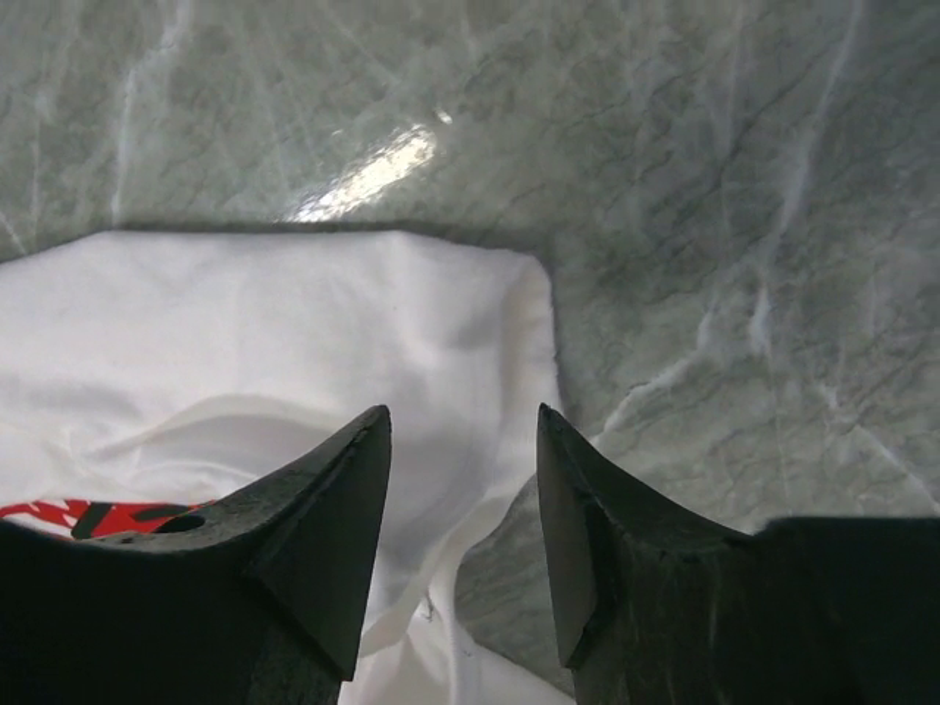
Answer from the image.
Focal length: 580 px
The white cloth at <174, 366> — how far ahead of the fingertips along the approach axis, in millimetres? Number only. 46
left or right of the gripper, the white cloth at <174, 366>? left
